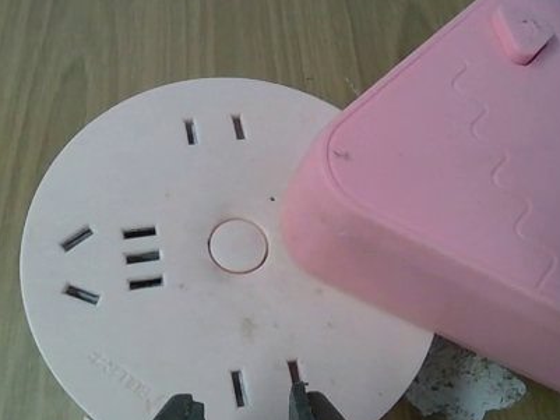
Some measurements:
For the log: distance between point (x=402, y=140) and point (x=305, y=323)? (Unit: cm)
4.5 cm.
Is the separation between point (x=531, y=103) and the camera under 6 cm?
No.
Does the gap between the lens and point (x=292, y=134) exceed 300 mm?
No.
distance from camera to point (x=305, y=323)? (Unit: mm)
123 mm.
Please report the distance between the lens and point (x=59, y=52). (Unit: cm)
22.2 cm.
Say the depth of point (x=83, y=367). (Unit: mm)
111 mm.
